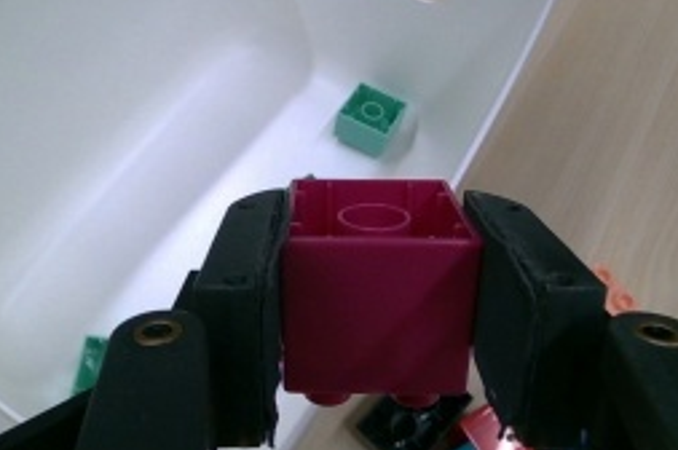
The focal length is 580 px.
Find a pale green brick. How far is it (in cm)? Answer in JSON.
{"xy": [373, 121], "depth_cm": 33.3}
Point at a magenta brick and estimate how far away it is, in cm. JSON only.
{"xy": [373, 293], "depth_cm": 8.5}
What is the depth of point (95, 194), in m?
0.317
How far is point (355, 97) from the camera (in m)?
0.339
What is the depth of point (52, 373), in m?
0.273
